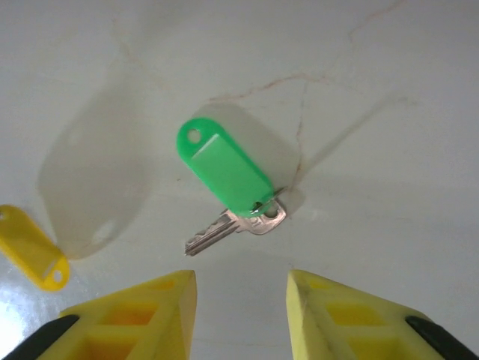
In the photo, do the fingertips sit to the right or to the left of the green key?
right
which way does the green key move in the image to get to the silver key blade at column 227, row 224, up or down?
down
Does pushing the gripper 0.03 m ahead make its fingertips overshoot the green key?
nope
